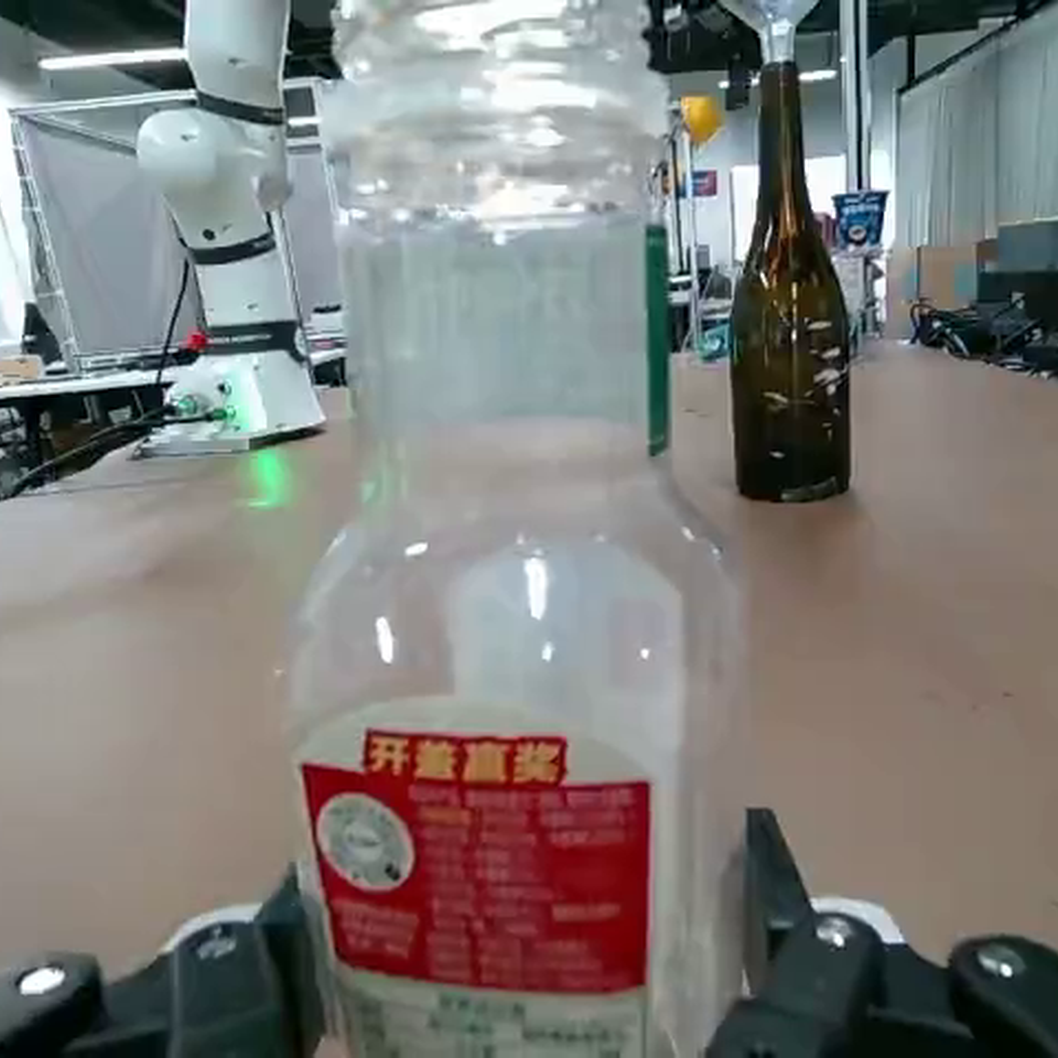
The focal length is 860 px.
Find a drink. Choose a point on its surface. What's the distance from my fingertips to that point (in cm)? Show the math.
Where the fingertips would meet: at (557, 831), depth ≈ 15.6 cm
Drink: at (790, 369), depth ≈ 59.8 cm
Forward = object depth - fingertip depth = 59.8 - 15.6 = 44.2 cm
Right of the fingertips ≈ 13.9 cm
Down from the fingertips ≈ -16.9 cm
Distance = sqrt(forward^2 + right^2 + down^2) = sqrt(44.2^2 + 13.9^2 + (-16.9)^2) = 49.3 cm
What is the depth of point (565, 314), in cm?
10.4
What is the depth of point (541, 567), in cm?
10.3
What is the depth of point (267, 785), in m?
0.315
